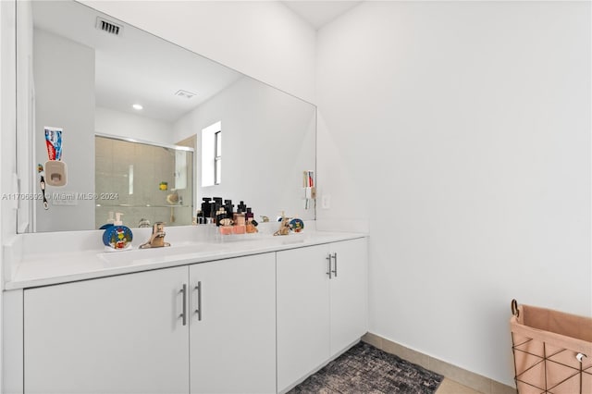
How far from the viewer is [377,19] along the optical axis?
2006mm

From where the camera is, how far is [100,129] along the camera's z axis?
1.28 meters

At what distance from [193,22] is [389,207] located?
168cm

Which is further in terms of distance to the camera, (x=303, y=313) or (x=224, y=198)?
(x=224, y=198)

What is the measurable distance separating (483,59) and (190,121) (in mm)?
1682

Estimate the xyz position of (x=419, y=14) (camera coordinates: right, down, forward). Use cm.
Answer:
(81, -119, 178)

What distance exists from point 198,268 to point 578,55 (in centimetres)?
190

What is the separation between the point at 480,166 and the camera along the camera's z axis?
151cm

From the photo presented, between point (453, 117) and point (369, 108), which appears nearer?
point (453, 117)

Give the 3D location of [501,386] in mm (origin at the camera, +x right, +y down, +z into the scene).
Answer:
(1050, 965, 1396)

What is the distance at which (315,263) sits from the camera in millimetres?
1540

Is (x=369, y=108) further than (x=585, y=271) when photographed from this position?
Yes

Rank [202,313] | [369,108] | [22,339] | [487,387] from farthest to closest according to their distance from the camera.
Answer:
1. [369,108]
2. [487,387]
3. [202,313]
4. [22,339]

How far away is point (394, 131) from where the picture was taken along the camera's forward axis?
188 centimetres

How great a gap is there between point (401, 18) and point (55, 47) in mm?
1980

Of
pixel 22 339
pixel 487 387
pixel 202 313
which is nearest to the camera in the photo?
pixel 22 339

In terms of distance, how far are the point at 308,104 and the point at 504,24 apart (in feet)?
4.46

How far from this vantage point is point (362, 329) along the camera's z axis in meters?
1.90

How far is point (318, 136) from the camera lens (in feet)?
7.84

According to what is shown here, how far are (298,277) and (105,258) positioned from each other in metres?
0.85

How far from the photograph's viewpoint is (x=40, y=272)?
80 cm

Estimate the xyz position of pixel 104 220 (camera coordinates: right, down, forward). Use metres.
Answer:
(-0.89, 0.11, 1.28)

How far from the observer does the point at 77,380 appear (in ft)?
2.51
